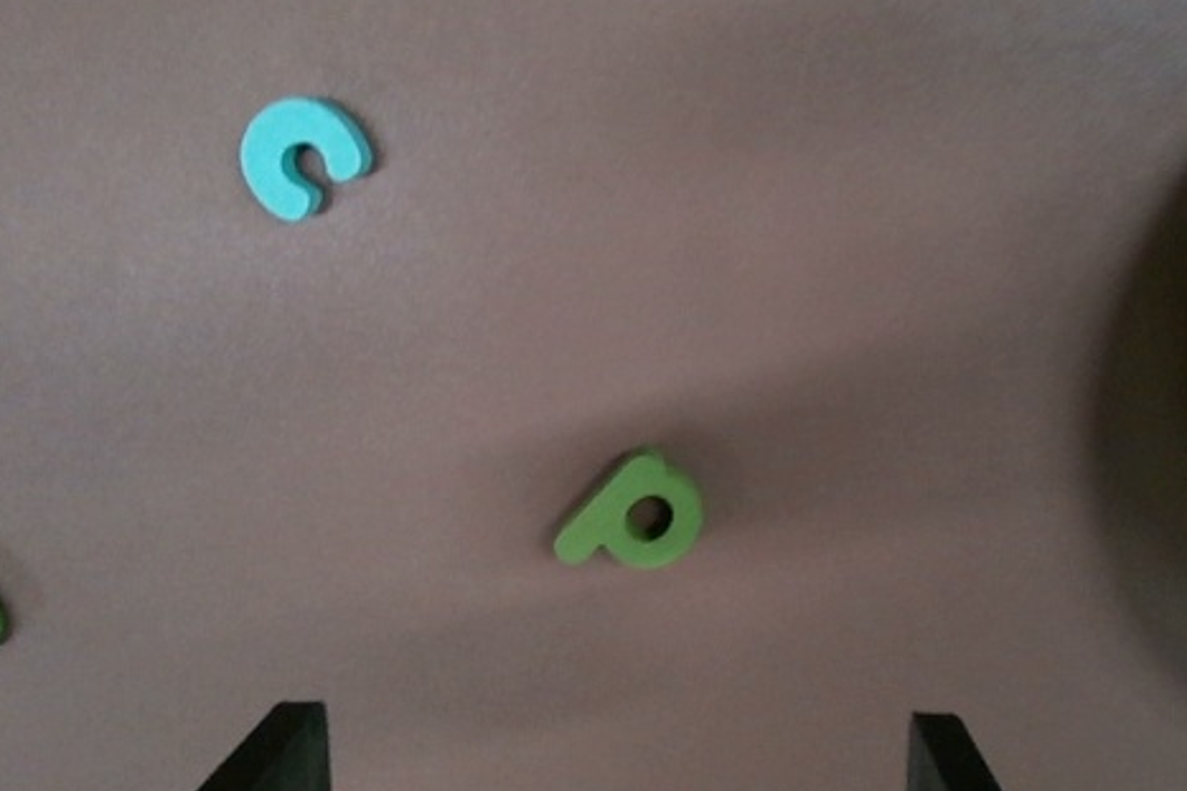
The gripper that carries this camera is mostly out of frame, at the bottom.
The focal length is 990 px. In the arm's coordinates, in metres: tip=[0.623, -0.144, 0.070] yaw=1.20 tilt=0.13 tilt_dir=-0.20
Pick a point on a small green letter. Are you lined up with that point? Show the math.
Small green letter: at (608, 522)
Going straight down, the gripper lands at: (632, 579)
Offset right in the image ≈ -0.004 m
Offset up in the image ≈ 0.018 m
Image right, in the arm's axes = (cos(yaw), sin(yaw)) = (cos(1.20), sin(1.20)) = (0.362, 0.932)
Image up, in the arm's axes = (-sin(yaw), cos(yaw)) = (-0.932, 0.362)
Move = offset right × image right + offset up × image up = -0.004 × (0.362, 0.932) + 0.018 × (-0.932, 0.362) = (-0.018, 0.003) m
Target = tip + move = (0.623, -0.144) + (-0.018, 0.003) = (0.605, -0.141) m
Distance to move = √((-0.018)² + 0.003²) = 0.018 m
Lined up (within 0.02 m)? 0.018 < 0.02, so yes
